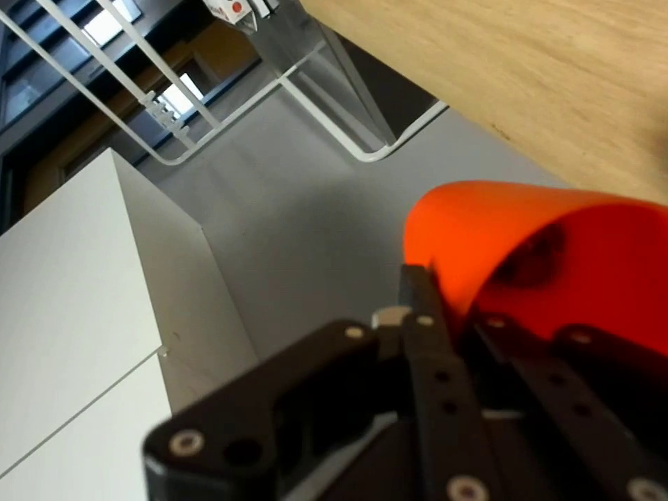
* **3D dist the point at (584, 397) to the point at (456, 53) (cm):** 42.9
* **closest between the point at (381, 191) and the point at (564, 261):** point at (564, 261)
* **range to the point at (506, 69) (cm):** 40.6
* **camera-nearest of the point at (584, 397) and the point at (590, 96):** point at (584, 397)
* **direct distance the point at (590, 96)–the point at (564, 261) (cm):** 18.5
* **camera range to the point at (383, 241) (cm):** 121.0
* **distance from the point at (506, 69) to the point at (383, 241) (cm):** 81.4
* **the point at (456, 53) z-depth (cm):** 46.3
